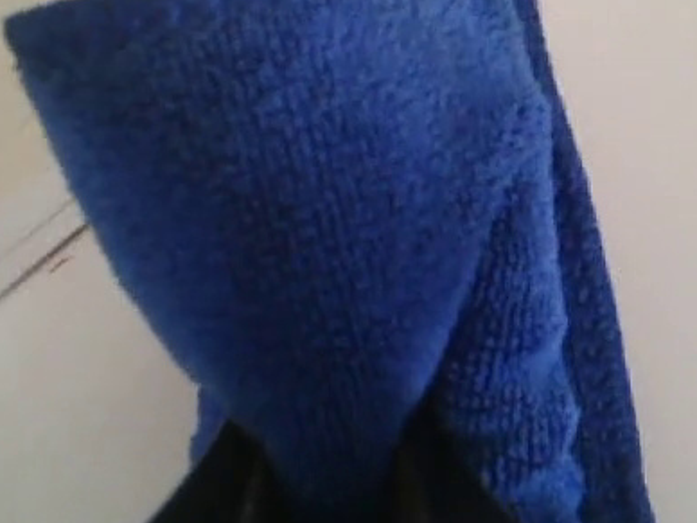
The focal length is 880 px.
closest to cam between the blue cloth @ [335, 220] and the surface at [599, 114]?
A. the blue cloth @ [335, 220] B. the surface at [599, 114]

A.

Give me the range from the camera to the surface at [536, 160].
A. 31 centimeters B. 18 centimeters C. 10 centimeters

C.

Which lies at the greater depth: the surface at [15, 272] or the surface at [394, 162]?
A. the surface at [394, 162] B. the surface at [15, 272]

B.

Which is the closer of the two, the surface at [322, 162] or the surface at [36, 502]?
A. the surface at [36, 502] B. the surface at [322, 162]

B.

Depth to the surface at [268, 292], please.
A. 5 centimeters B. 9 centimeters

B.

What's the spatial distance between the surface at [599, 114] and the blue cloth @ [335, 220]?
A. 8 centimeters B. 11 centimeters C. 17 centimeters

A.

